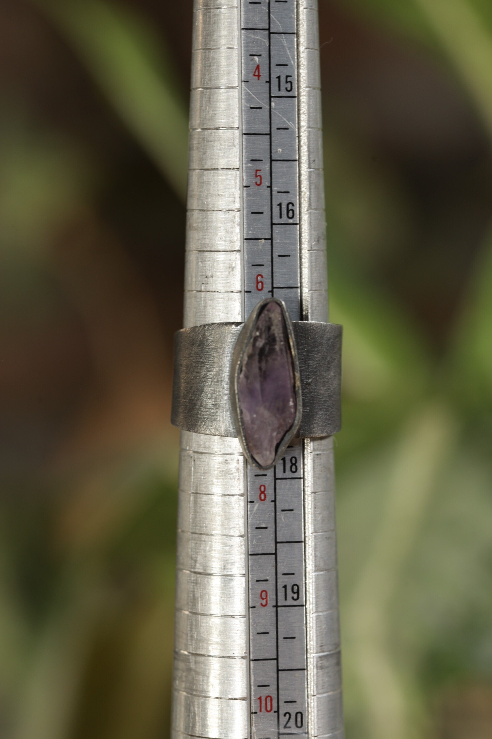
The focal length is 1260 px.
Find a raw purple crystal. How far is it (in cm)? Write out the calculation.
Pixel: (267, 386)
Edges: (264, 466), (271, 302)
Size in the image = sqrt((271 - 264)^2 + (466 - 302)^2) = 164 px
Physical size ≈ 1.8 cm
Distance from the camera = focal length * physical size / size in the image = 1260 * 1.8 / 164 = 13.8 cm
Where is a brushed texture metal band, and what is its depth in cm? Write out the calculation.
Pixel: (215, 371)
Edges: (174, 380), (339, 375)
Size in the image = sqrt((339 - 174)^2 + (380 - 375)^2) = 165 px
Physical size ≈ 1.9 cm
Distance from the camera = focal length * physical size / size in the image = 1260 * 1.9 / 165 = 14.5 cm
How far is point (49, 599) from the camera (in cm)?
19.2
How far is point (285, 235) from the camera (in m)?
0.147
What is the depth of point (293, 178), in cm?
14.7
